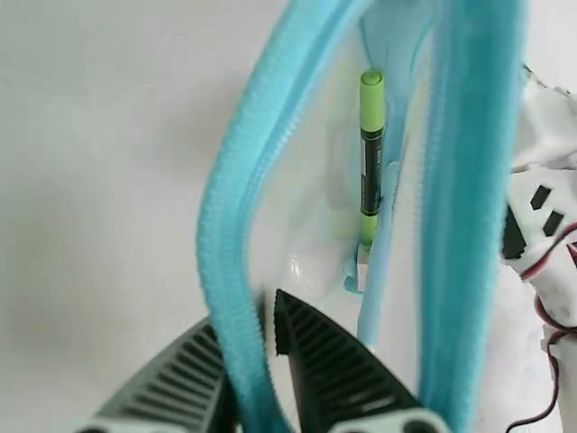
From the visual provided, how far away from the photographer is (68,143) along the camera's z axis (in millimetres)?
280

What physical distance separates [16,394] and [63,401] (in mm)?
35

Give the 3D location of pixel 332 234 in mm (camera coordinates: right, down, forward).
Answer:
(31, 11, 283)

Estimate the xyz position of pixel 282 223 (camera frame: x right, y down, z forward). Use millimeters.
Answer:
(-4, 3, 282)

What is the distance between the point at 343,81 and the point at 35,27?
211 mm

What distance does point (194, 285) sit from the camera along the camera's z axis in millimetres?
285

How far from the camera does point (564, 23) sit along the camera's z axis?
0.864ft

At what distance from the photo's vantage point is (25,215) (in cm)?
28.4

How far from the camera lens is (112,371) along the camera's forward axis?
0.951ft

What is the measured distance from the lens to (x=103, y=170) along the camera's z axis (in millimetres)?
281

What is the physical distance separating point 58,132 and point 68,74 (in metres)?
0.040

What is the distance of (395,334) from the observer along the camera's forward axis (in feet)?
0.866

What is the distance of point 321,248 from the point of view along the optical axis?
28.4 centimetres

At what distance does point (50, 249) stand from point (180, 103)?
13.7 cm

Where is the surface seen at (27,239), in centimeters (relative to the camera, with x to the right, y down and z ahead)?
(-18.2, 1.4, 28.5)

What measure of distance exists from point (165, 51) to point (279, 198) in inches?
4.87

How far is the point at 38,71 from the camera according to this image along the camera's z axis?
0.277 meters

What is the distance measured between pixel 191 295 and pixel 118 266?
2.16 inches
